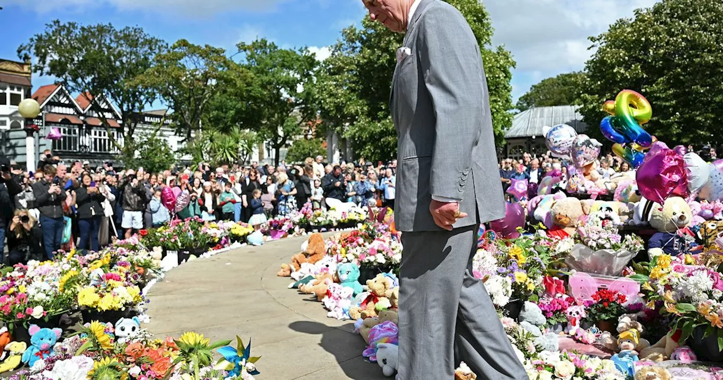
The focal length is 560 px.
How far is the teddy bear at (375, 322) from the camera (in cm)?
387.3
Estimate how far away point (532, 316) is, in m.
4.016
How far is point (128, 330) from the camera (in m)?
3.934
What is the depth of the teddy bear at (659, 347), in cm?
341.0
